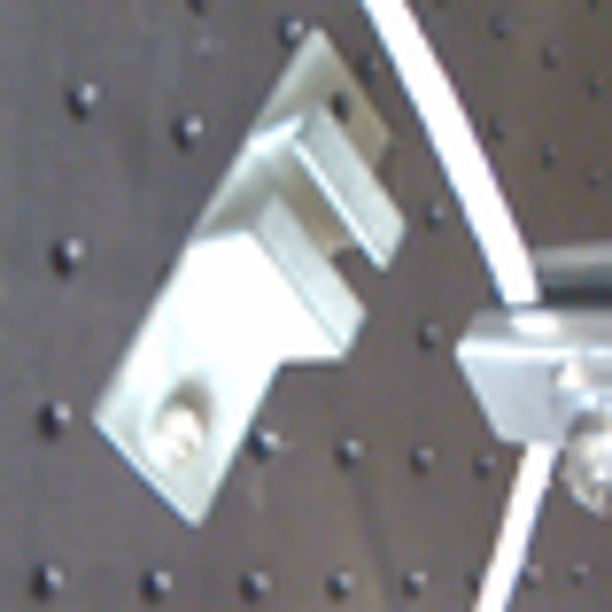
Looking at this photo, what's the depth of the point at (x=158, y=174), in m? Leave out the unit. 0.171
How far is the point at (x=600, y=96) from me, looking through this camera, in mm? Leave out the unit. 266
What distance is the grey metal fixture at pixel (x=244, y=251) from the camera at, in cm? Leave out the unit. 15.7
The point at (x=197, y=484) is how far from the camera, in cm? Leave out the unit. 17.1
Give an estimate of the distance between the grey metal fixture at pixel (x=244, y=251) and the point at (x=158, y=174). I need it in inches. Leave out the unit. 1.1
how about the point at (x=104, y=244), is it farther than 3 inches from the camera yep
